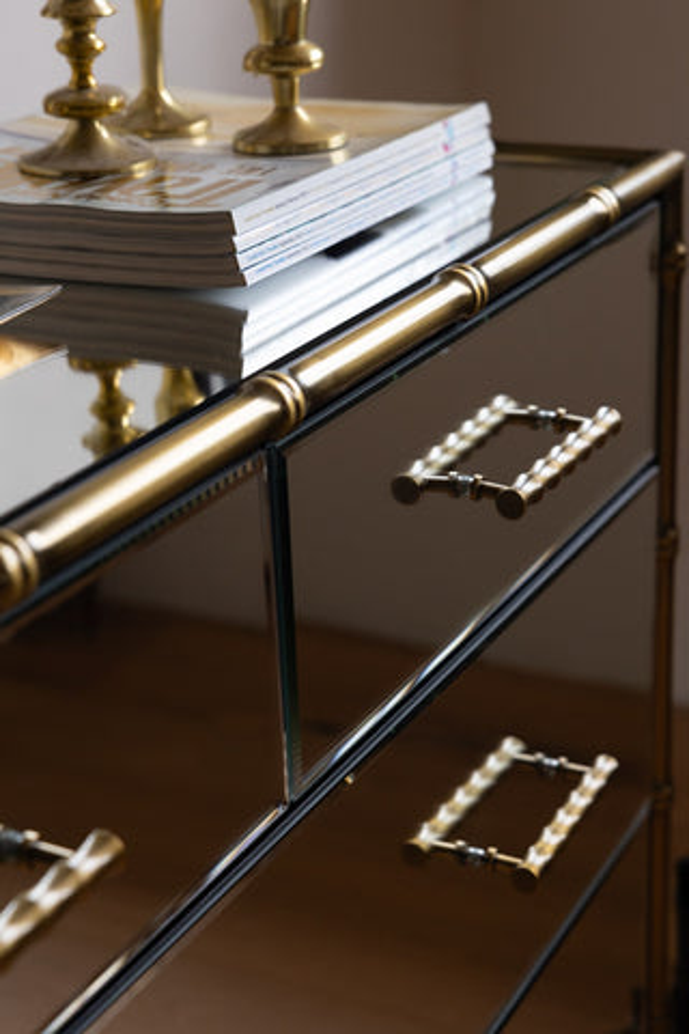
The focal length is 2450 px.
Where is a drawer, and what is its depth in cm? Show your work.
Pixel: (446, 531)
Edges: (304, 763), (653, 216)
Apparent size = sqrt((653 - 304)**2 + (763 - 216)**2) = 649 px
Physical size ~ 40.8 cm
Distance = focal length * physical size / apparent size = 2450 * 40.8 / 649 = 154.0 cm
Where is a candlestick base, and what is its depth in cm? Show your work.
Pixel: (289, 134)
Edges: (235, 136), (345, 134)
Apparent size = sqrt((345 - 235)**2 + (136 - 134)**2) = 110 px
Physical size ~ 7.0 cm
Distance = focal length * physical size / apparent size = 2450 * 7.0 / 110 = 155.9 cm
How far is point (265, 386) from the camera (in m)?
1.308
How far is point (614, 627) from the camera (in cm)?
188.9
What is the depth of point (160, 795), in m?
1.280
